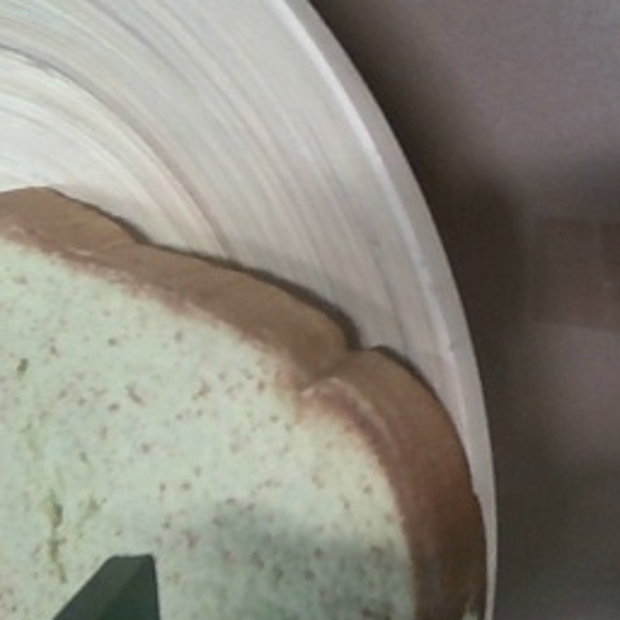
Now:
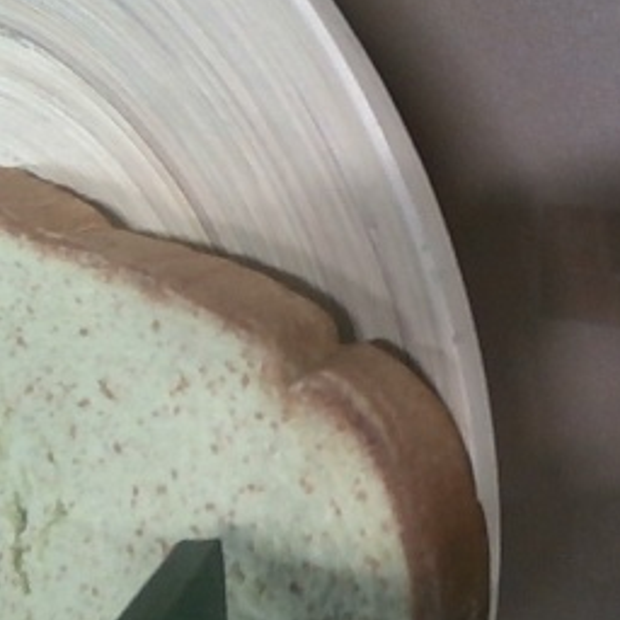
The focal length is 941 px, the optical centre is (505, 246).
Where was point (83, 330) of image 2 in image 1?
[111, 340]
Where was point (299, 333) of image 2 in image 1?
[309, 342]
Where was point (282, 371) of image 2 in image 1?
[294, 378]
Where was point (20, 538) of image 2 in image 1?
[56, 532]
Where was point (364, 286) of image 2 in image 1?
[368, 298]
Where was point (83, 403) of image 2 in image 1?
[113, 407]
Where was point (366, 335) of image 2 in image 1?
[371, 342]
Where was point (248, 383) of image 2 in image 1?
[263, 389]
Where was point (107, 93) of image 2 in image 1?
[129, 118]
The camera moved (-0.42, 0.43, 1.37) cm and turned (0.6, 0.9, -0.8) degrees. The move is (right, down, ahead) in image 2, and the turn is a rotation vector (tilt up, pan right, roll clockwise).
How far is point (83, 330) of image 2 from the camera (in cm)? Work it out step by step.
Same point in image 1: (111, 340)
Lens distortion: small
With the camera's turn undone = (111, 340) rotated by (-0.6, -0.9, 0.8) degrees = (92, 345)
Parallax in y = 345 - 330 = 15 px
Pixels from centre = 345 - 246 = 99 px
Depth = (focal length * move down - pixels from centre * move ahead) / parallax = (941 * 0.43 - 99 * 1.37) / 15 = (404.63 - 135.63) / 15 = 269 / 15 = 17.9 cm
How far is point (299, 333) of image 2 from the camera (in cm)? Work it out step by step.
Same point in image 1: (309, 342)
Lens distortion: small
With the camera's turn undone = (309, 342) rotated by (-0.6, -0.9, 0.8) degrees = (292, 349)
Parallax in y = 349 - 333 = 16 px
Pixels from centre = 349 - 246 = 103 px
Depth = (focal length * move down - pixels from centre * move ahead) / parallax = (941 * 0.43 - 103 * 1.37) / 16 = (404.63 - 141.11) / 16 = 263.52 / 16 = 16.5 cm
